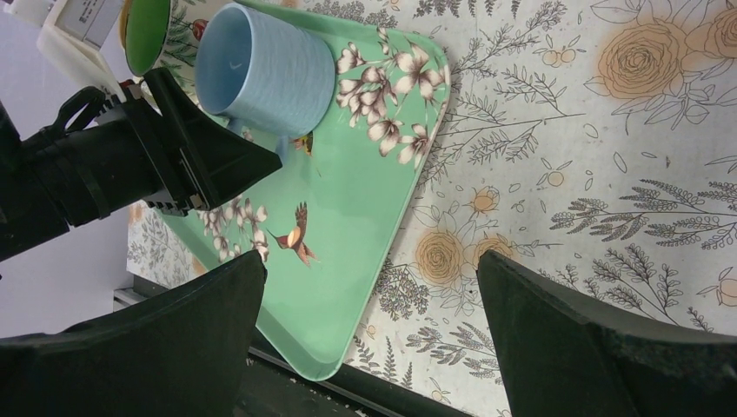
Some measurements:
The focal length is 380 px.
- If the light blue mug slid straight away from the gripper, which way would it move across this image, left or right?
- Left.
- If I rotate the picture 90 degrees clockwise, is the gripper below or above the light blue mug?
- Below.
